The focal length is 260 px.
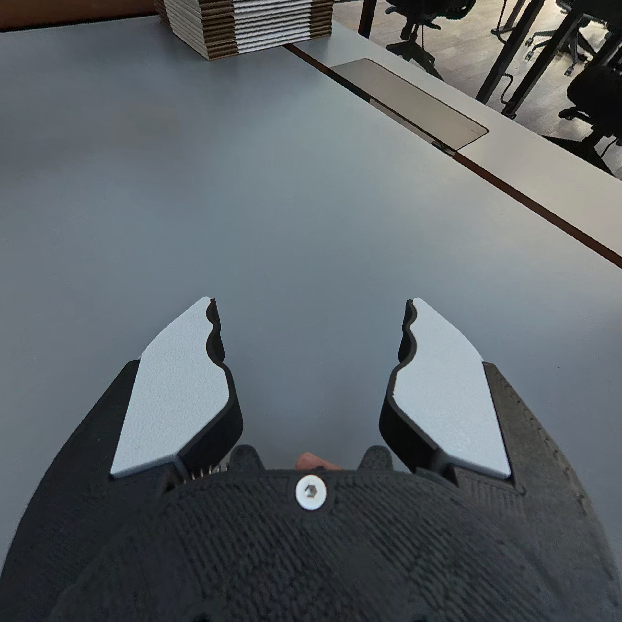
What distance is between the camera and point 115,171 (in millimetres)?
262

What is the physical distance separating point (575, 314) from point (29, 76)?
66.2 cm

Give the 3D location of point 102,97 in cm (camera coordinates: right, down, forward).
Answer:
(-25.2, -25.8, 31.7)

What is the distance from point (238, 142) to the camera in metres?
0.306

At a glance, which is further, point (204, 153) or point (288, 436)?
point (204, 153)

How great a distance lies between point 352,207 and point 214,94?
260 millimetres

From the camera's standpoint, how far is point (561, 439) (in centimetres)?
18.6

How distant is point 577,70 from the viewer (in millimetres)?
2541

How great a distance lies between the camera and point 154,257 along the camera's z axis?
0.220 metres

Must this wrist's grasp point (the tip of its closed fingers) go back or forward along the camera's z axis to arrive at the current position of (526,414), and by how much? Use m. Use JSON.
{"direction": "back", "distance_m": 0.076}

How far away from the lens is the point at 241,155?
0.295 metres

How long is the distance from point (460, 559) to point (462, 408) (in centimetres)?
3.6

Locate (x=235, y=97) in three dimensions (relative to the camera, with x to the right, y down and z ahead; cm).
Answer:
(-10.2, -28.8, 35.1)

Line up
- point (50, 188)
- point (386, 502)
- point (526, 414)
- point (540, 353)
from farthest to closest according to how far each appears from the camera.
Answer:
point (50, 188) → point (540, 353) → point (526, 414) → point (386, 502)

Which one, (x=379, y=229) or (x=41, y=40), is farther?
(x=41, y=40)

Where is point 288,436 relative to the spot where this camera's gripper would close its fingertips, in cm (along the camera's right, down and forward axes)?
(-1.5, 8.9, 2.3)

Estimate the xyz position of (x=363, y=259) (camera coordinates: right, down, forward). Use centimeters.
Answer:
(4.9, -4.8, 24.4)

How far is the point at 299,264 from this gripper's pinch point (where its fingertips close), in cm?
9.6

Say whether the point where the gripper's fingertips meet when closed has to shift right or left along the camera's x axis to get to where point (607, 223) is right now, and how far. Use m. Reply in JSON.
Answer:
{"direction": "right", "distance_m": 0.352}

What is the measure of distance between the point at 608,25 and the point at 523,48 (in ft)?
8.851

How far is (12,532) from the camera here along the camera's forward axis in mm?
133

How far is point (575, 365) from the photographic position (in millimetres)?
215

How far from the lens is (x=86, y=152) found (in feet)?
0.885

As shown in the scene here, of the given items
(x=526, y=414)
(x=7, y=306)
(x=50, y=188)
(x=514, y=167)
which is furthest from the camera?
(x=514, y=167)

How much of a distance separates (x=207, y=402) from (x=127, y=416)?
2.0 cm
